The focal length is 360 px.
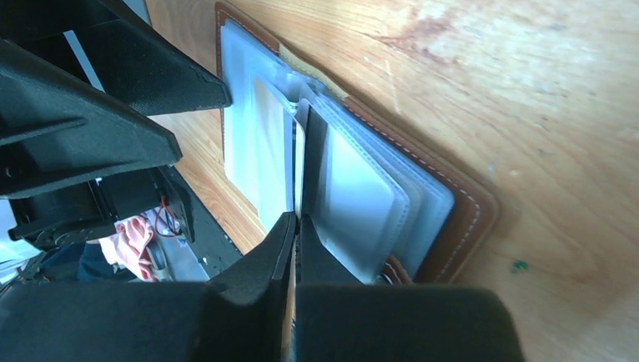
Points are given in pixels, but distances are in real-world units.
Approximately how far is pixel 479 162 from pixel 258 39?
111 millimetres

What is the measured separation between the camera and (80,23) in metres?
0.174

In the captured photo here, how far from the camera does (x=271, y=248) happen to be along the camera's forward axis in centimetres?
10.1

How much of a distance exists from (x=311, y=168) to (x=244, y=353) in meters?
0.087

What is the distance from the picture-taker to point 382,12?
101 millimetres

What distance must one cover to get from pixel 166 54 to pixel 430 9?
0.452ft

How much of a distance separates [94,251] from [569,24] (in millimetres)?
1434

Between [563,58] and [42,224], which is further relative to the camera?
[42,224]

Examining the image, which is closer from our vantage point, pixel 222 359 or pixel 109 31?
pixel 222 359

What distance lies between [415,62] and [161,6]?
0.223 metres

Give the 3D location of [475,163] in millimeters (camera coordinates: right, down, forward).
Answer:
(41, -5, 95)

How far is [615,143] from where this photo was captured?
0.069 m

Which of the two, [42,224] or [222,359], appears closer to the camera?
[222,359]

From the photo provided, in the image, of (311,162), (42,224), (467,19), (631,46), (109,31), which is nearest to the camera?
(631,46)

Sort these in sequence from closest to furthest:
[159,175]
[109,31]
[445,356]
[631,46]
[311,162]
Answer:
[445,356], [631,46], [311,162], [109,31], [159,175]

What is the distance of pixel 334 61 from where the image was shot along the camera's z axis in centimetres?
12.4

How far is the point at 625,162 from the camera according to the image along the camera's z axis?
0.226 feet

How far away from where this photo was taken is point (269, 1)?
0.466ft

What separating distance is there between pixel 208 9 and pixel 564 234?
7.46 inches

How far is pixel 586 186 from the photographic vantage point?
0.248 ft

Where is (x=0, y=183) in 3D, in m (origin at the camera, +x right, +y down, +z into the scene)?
(-0.131, 0.001, 0.143)

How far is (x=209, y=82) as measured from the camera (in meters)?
0.181

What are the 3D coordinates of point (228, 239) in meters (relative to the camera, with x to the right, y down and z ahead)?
(-0.082, 0.052, 0.319)
